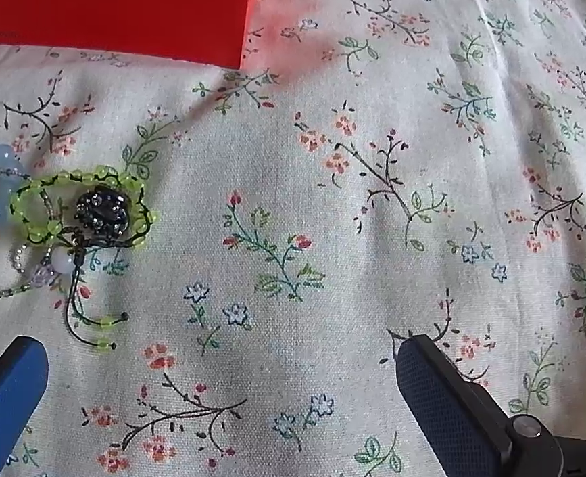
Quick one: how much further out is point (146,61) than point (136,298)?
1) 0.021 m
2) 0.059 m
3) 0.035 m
3
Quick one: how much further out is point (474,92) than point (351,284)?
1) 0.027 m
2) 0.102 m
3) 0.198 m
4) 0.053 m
4
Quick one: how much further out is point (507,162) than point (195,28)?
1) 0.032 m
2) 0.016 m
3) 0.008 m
1
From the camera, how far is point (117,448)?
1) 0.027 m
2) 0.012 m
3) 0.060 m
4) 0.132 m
4
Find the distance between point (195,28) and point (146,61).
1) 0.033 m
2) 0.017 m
1
